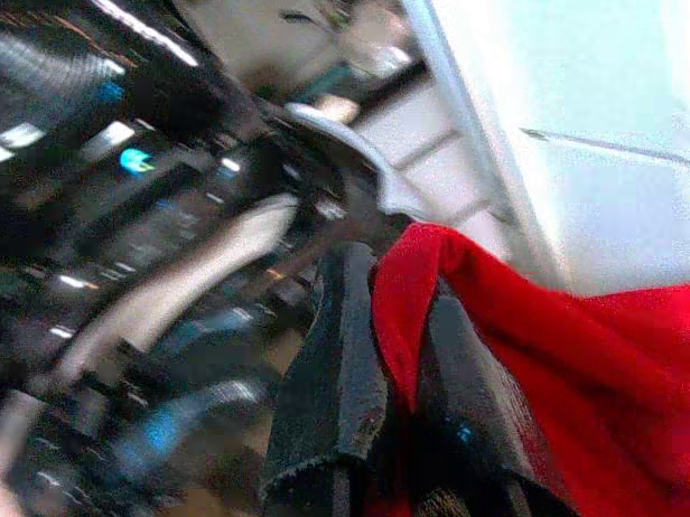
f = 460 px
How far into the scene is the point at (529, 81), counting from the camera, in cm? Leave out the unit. 24.2
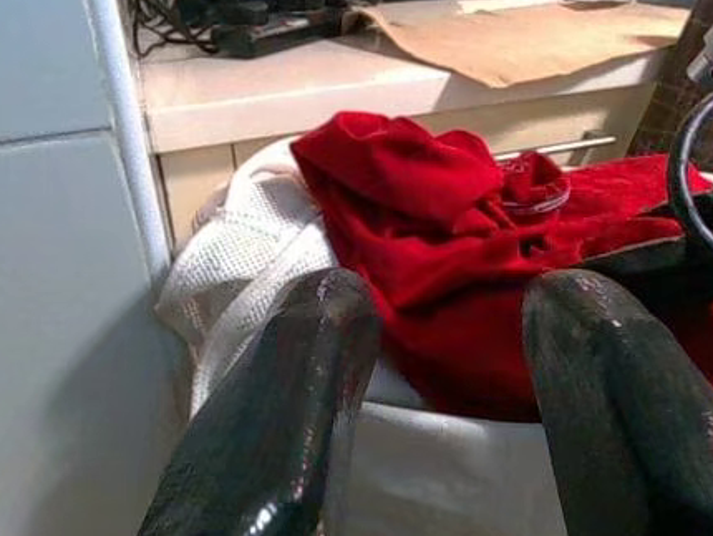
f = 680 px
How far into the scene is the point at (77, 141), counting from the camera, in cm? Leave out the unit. 29.4
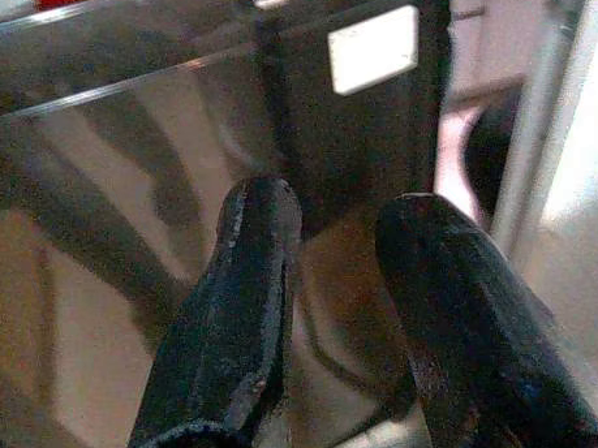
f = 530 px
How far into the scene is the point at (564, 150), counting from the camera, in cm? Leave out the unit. 38.0
